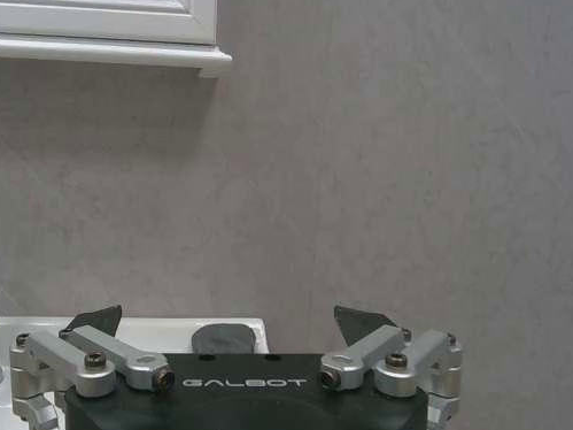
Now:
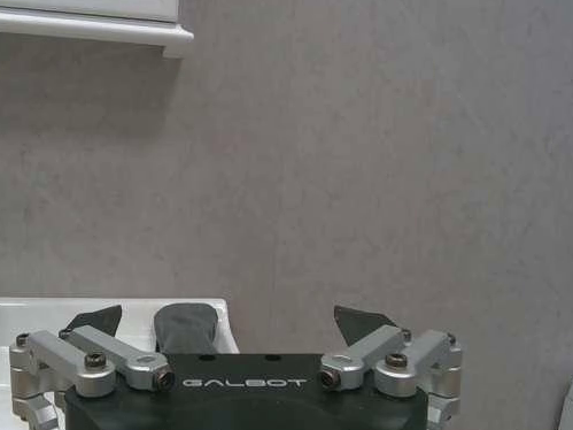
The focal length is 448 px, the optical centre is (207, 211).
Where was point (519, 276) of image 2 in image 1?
[571, 294]
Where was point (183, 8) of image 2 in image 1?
[220, 29]
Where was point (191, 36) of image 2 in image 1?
[228, 57]
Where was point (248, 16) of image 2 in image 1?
[284, 34]
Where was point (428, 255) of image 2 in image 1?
[472, 273]
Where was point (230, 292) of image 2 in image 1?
[267, 312]
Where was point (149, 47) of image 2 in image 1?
[186, 69]
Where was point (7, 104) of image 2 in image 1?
[46, 127]
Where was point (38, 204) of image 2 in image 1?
[76, 224]
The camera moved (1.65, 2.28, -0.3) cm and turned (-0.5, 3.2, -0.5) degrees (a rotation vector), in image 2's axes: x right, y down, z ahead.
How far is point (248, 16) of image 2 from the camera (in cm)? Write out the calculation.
In image 1: (284, 34)
Lens distortion: small
Corrected for the turn = (284, 34) rotated by (0.5, -3.2, 0.5) degrees = (260, 31)
Shift in y = 31 - 16 = 15 px
Pixels from centre = 31 - 211 = -180 px
Depth = (focal length × move down - pixels from centre × move ahead) / shift = (448 × 2.28 - (-180) × (-0.3)) / 15 = (1021.44 - 54) / 15 = 967.44 / 15 = 64.5 cm
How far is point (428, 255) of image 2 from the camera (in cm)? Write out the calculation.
In image 1: (472, 273)
Lens distortion: small
Corrected for the turn = (472, 273) rotated by (0.5, -3.2, 0.5) degrees = (438, 269)
Shift in y = 269 - 255 = 14 px
Pixels from centre = 269 - 211 = 58 px
Depth = (focal length × move down - pixels from centre × move ahead) / shift = (448 × 2.28 - 58 × (-0.3)) / 14 = (1021.44 - (-17.4)) / 14 = 1038.84 / 14 = 74.2 cm
